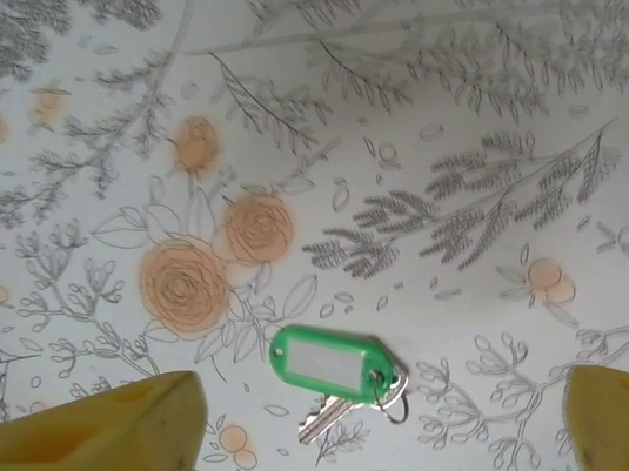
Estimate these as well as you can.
Which side would I find the green tag at (x=330, y=367) on relative to my fingers, left or right?
Left.
Please report the distance between the lens and the green tag at (x=330, y=367).
About 173 mm.
